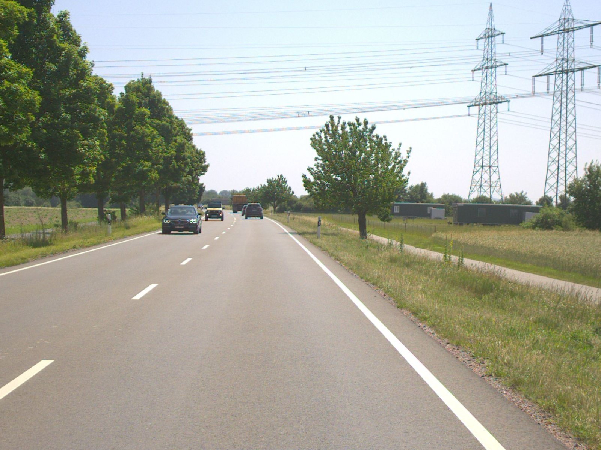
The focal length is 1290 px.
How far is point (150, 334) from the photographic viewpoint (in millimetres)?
14982

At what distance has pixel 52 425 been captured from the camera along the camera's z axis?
8.89 metres

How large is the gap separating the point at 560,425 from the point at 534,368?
8.07 feet

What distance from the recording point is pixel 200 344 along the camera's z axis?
14160 millimetres

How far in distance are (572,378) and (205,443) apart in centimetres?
446

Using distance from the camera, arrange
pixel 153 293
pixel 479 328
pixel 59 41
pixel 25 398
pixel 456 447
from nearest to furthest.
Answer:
pixel 456 447 < pixel 25 398 < pixel 479 328 < pixel 153 293 < pixel 59 41

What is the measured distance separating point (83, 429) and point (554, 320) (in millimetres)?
10538

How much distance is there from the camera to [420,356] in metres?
13.1

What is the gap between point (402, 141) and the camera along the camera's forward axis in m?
70.7

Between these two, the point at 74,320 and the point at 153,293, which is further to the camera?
the point at 153,293

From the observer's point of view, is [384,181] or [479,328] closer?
[479,328]

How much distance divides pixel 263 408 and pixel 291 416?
0.40 metres

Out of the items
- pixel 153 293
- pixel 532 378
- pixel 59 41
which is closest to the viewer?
pixel 532 378

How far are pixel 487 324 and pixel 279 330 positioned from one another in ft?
9.53

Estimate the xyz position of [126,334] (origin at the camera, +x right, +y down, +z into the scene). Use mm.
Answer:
(-2028, 1273, 14999)

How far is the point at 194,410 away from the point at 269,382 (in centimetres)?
162

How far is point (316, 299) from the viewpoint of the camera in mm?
20786

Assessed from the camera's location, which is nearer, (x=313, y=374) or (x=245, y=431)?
(x=245, y=431)

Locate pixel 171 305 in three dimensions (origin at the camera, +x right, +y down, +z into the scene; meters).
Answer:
(-1.91, 1.19, 19.12)

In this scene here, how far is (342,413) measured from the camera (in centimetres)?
939

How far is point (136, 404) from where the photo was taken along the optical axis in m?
9.72

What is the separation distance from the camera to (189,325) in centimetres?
1621

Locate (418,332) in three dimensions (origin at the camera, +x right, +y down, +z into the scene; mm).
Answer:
(1413, 1290, 15464)
